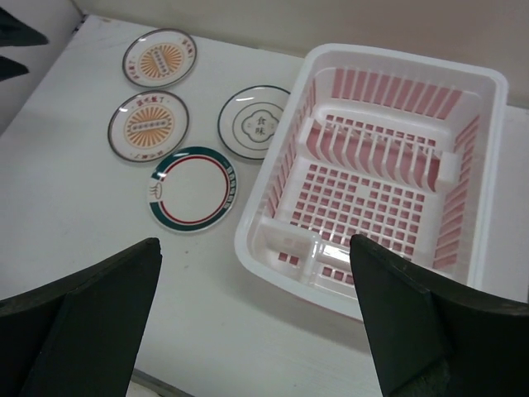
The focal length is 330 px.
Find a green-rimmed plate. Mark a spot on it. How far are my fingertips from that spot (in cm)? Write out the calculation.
Where the fingertips would meet: pixel (254, 243), depth ≈ 14.9 cm
Green-rimmed plate: pixel (192, 193), depth ≈ 63.3 cm
Ahead = object depth - fingertip depth = 63.3 - 14.9 = 48.4 cm
Right of the fingertips ≈ -13.8 cm
Down from the fingertips ≈ -3.3 cm
Total distance = √(ahead² + right² + down²) = √(48.4² + (-13.8)² + (-3.3)²) = 50.4 cm
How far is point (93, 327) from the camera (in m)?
0.09
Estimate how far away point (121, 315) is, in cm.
10.8
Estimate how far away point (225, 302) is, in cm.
55.9
